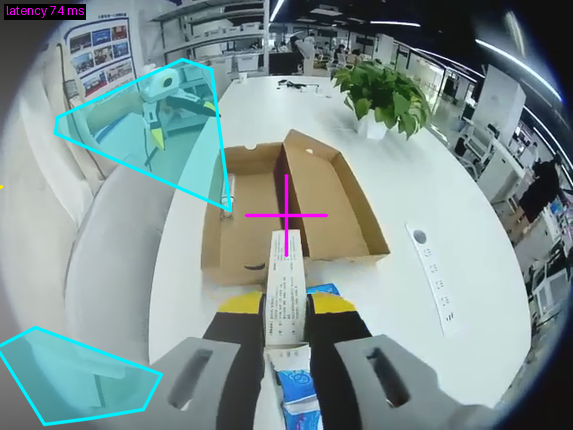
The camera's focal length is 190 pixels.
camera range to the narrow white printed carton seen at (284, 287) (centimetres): 11.9
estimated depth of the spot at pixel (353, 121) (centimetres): 73.4
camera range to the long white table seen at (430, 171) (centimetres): 54.4
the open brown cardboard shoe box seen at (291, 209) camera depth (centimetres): 35.4
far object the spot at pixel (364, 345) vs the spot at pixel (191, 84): spot at pixel (191, 84)
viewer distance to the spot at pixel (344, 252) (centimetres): 29.4
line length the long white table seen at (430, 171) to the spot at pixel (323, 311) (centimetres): 72.1
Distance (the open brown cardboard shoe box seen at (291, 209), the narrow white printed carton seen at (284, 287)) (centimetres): 24.1
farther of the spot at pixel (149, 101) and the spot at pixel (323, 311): spot at pixel (149, 101)
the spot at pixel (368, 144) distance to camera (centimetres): 61.4
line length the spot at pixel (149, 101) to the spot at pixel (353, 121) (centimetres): 76.5
